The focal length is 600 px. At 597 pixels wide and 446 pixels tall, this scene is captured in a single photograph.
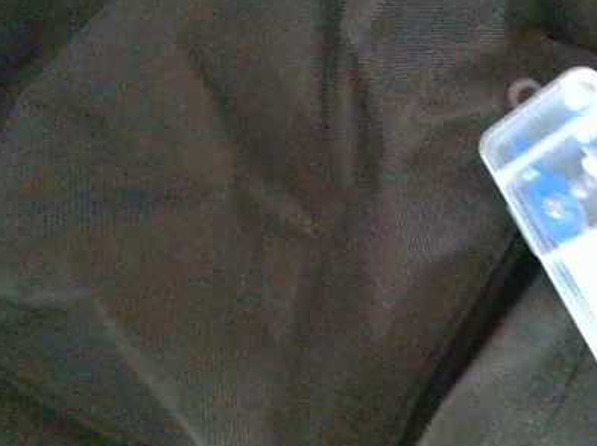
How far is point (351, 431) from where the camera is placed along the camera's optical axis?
0.565 feet

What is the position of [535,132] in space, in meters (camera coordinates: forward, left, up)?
(0.172, -0.070, 0.027)

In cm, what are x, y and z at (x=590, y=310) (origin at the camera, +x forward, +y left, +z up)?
(15.3, -7.9, -2.4)

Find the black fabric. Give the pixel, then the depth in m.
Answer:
(222, 202), 0.167 m

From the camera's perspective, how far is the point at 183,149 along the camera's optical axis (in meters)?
0.166

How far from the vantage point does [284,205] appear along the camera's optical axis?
174 millimetres

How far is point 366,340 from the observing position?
0.592ft

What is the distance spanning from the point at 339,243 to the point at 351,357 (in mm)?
35

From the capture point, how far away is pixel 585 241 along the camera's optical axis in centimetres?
15.8

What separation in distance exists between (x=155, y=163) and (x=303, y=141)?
43 millimetres

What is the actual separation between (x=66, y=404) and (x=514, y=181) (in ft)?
0.465

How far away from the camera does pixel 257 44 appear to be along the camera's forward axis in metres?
0.175

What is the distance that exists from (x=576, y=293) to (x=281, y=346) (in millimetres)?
83

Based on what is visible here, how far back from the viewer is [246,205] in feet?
0.557

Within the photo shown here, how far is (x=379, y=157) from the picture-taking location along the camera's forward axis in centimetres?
19.0
